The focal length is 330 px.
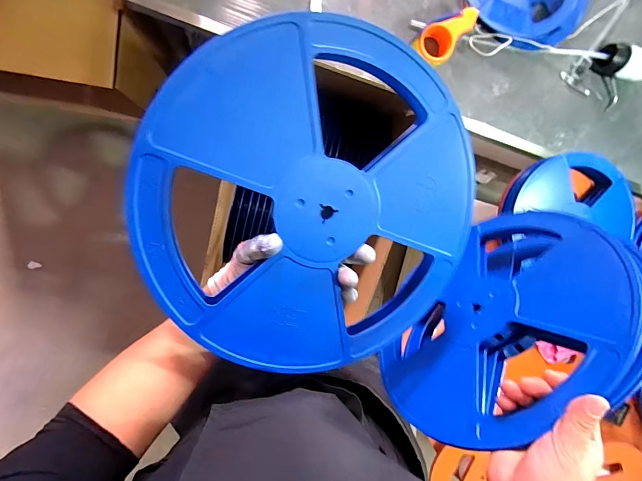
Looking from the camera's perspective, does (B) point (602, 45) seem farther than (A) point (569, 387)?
Yes

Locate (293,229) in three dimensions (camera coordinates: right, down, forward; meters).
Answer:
(-0.025, -0.010, 0.306)

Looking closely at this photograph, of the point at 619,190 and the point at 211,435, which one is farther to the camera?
the point at 619,190

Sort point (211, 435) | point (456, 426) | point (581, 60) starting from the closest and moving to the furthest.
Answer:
point (211, 435), point (456, 426), point (581, 60)

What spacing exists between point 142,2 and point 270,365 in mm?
812

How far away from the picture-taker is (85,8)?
76.4 cm

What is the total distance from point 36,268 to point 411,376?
4.121 feet

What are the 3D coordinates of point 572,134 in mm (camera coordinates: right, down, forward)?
(663, -281, 867)

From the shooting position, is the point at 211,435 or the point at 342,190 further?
the point at 342,190

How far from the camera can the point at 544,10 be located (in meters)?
0.792

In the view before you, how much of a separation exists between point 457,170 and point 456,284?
0.205m

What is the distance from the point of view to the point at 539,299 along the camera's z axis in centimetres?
37.8

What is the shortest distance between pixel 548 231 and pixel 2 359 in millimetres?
1549

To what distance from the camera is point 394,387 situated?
0.454 metres

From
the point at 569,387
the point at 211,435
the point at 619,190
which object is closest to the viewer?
the point at 211,435

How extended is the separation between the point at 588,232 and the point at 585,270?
50mm

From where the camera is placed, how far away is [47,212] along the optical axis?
1101 millimetres

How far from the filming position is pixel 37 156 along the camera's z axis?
1.057 m

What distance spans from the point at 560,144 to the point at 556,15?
12.16 inches

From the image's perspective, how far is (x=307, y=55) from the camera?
271 millimetres

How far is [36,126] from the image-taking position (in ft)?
3.380

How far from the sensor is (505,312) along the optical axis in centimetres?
39.9

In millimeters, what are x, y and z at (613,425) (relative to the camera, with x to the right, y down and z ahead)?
(763, 480, 876)
